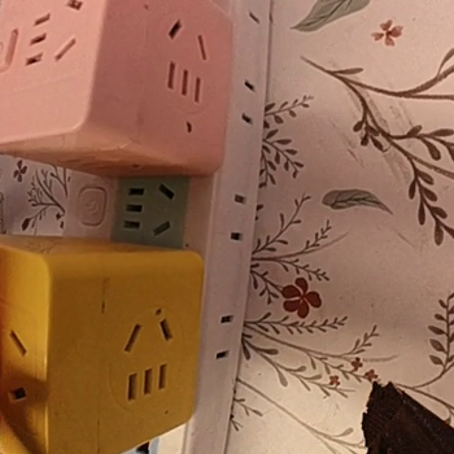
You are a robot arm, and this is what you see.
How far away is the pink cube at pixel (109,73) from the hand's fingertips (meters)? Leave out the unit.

0.083

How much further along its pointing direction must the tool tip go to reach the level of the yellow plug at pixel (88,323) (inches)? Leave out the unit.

0.6

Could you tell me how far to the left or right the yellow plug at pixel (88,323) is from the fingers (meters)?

left by 0.022

